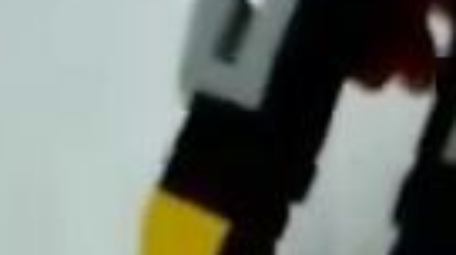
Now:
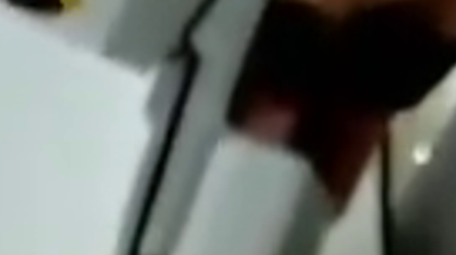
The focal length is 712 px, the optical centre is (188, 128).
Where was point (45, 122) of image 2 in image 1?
[126, 8]
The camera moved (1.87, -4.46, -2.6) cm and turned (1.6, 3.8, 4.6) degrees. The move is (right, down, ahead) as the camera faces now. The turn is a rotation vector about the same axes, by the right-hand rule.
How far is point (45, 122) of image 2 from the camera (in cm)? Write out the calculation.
Same point in image 1: (126, 8)
Lens distortion: small
Without the rotation = (126, 8) rotated by (-1.6, -3.8, -4.6) degrees = (70, 35)
Shift in y = 35 − 122 = -87 px
Pixels from centre = 35 − 128 = -93 px
Depth = (focal length × move down − pixels from centre × move ahead) ÷ shift = (712 × (-4.46) − (-93) × (-2.6)) ÷ (-87) = (-3175.52 − 241.8) ÷ (-87) = -3417.32 ÷ (-87) = 39.3 cm
